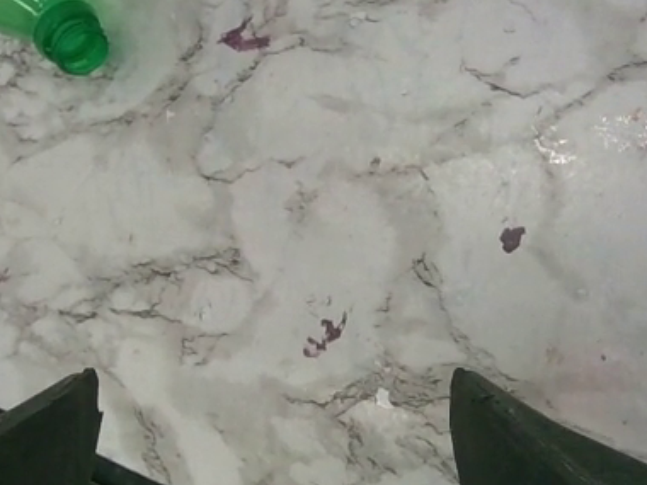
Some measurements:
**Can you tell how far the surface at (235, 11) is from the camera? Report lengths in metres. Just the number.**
0.30

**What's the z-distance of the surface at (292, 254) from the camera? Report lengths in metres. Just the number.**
0.28

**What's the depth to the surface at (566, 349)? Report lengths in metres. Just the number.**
0.22

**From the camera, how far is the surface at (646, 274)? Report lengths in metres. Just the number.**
0.21

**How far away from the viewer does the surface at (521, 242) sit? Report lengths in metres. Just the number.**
0.23

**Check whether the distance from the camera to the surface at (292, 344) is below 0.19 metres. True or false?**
false

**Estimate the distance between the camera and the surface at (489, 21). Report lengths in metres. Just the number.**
0.24

